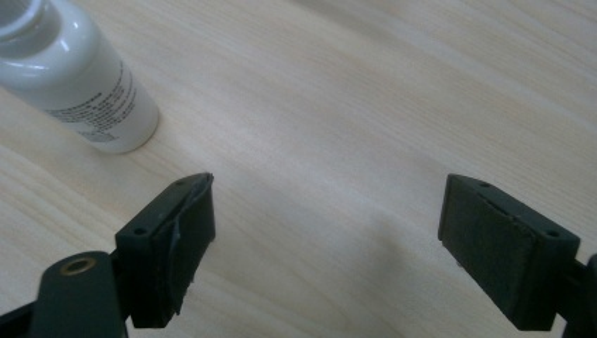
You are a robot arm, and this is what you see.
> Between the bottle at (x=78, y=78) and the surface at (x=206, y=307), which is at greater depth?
the surface at (x=206, y=307)
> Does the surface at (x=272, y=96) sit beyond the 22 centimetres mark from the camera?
no
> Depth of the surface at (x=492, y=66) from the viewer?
14.7 centimetres
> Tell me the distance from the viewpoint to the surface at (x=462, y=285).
11.7 centimetres
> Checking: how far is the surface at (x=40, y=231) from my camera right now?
11.6 centimetres
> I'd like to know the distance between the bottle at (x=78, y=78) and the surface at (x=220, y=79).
6.3 centimetres
